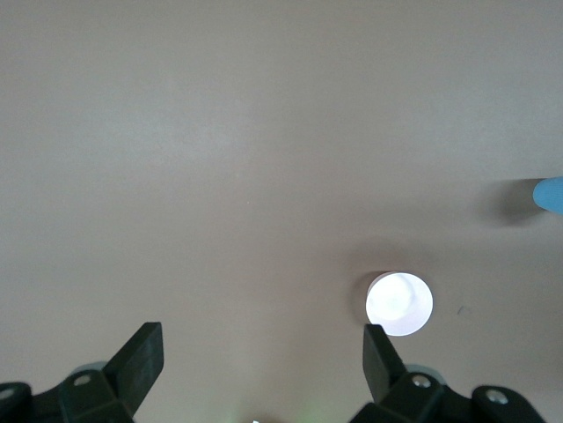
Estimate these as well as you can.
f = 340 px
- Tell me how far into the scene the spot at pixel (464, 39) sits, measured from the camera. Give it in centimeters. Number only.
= 58.3
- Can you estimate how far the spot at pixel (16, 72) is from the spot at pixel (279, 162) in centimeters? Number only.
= 49.6
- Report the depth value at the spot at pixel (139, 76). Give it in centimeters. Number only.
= 60.2
